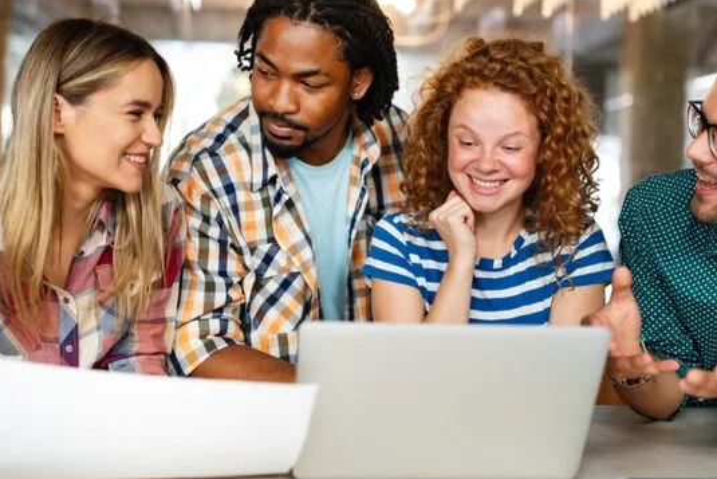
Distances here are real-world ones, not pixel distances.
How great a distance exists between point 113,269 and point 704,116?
119cm

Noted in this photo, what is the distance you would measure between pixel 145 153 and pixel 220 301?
39 cm

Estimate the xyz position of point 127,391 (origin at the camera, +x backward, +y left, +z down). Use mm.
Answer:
(-1205, 272, 179)

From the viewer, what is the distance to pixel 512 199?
207 centimetres

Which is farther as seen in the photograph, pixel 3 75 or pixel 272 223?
pixel 3 75

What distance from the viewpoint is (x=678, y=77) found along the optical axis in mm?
5832

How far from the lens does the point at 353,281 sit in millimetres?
2429

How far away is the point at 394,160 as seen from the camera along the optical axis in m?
2.56

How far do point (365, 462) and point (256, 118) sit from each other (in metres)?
1.19

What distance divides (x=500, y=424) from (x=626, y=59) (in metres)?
5.07

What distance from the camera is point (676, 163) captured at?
19.0 ft

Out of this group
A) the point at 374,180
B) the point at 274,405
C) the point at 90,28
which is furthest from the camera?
the point at 374,180

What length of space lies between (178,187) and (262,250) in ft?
0.77

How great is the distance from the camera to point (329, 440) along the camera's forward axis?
4.21 ft

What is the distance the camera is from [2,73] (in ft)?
19.8

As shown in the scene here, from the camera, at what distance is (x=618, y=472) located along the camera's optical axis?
140cm

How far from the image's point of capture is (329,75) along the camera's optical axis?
229 centimetres

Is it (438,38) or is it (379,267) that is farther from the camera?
(438,38)

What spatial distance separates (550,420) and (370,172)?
132 centimetres

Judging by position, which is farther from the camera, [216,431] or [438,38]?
[438,38]

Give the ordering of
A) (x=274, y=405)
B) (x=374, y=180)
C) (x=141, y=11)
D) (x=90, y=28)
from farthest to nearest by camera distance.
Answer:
1. (x=141, y=11)
2. (x=374, y=180)
3. (x=90, y=28)
4. (x=274, y=405)

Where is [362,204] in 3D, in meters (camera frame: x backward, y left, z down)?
(-2.40, -0.01, -0.08)

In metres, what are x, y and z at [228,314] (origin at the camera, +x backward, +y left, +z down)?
(-2.21, 0.28, 0.16)
